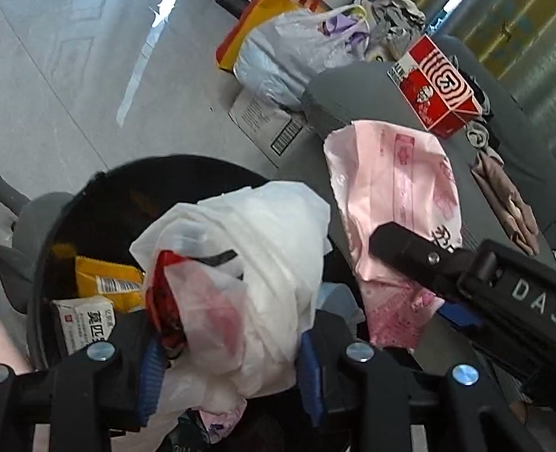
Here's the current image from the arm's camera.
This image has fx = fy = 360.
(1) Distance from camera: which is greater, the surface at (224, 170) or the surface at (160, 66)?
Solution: The surface at (160, 66).
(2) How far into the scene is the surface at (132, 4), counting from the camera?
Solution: 109cm.
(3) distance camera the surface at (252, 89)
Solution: 89cm.
